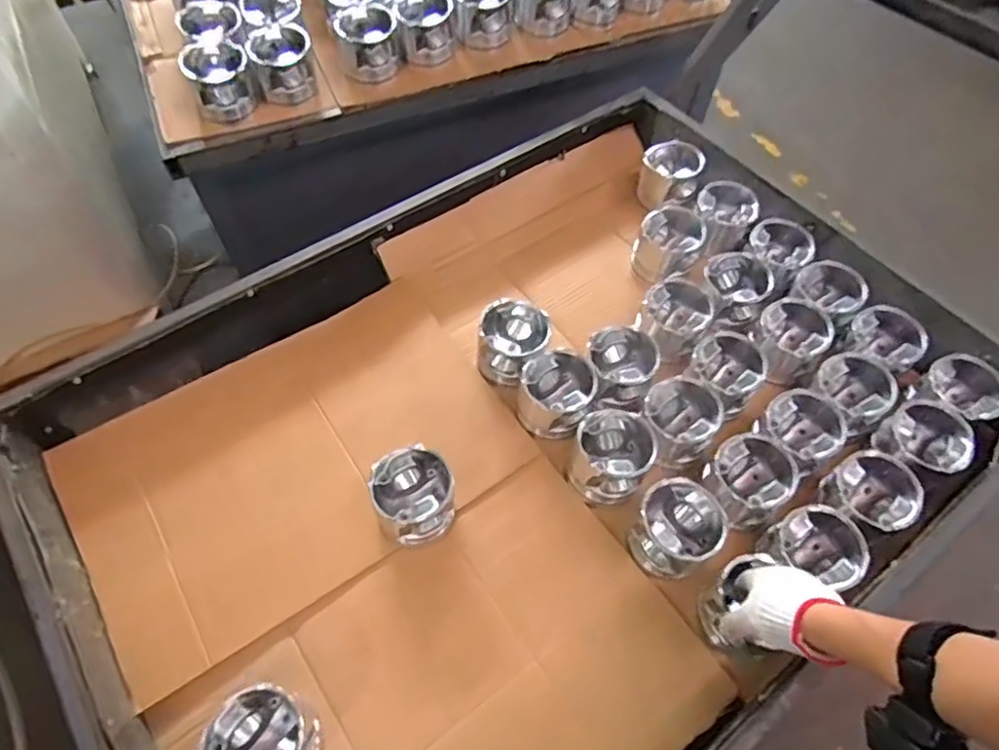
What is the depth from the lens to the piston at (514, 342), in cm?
86.6
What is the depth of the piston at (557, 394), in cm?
82.2
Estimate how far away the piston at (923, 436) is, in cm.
79.7
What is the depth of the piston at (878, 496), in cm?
75.5
